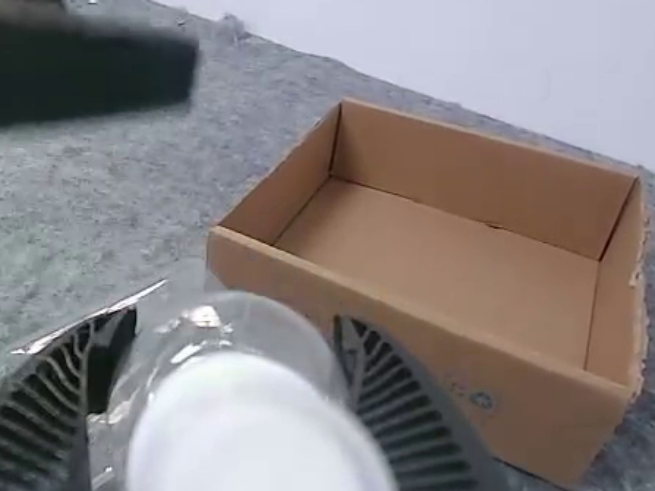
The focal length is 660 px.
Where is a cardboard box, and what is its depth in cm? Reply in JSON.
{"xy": [491, 249], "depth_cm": 34.9}
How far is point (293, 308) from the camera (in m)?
0.262
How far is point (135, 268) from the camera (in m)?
0.323
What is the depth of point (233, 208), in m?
0.288
